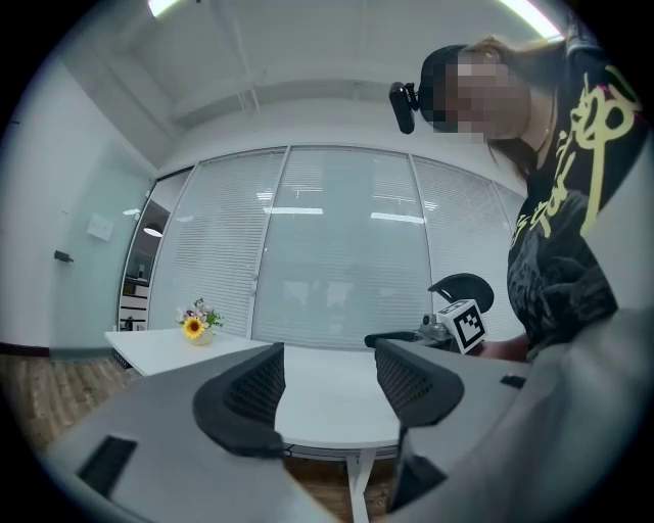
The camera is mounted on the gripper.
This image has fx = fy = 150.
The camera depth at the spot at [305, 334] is 81.1 centimeters.
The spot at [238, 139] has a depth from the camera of 128.4 centimeters.
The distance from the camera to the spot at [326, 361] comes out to 61.6 centimeters.
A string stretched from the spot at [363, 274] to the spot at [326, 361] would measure 50.4 centimeters.
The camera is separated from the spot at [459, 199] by 102.2 centimeters.
